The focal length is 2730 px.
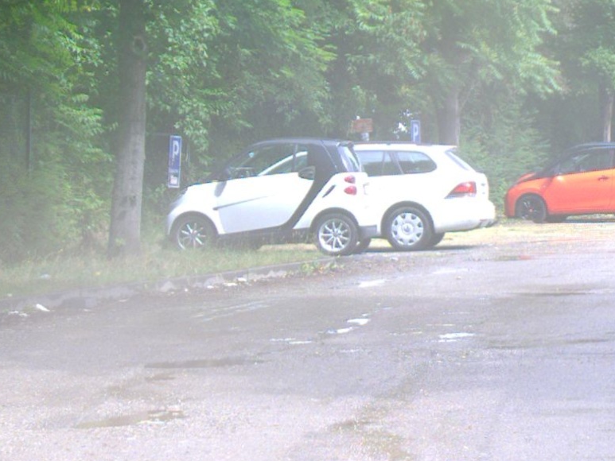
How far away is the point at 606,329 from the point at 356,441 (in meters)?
6.66

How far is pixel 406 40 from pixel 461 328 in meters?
24.6

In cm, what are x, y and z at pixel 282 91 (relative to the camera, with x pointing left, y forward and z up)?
(40, 4327, 219)

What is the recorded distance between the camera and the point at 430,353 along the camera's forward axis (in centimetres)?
1817

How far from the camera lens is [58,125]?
114ft

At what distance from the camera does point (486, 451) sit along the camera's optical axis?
13.0 metres

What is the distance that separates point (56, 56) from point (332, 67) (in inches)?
322

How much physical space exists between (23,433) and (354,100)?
32.5 metres

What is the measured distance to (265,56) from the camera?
42.9 m

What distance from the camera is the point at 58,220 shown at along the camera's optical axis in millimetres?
33965

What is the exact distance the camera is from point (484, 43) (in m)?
47.7

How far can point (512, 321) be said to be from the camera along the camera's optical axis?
2080cm

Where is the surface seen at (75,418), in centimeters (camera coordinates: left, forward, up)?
(124, 1451, -100)

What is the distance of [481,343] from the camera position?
730 inches

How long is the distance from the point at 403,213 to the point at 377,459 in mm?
24614

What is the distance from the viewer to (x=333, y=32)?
1609 inches

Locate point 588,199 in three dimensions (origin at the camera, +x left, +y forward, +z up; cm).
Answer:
(-532, 5187, 58)
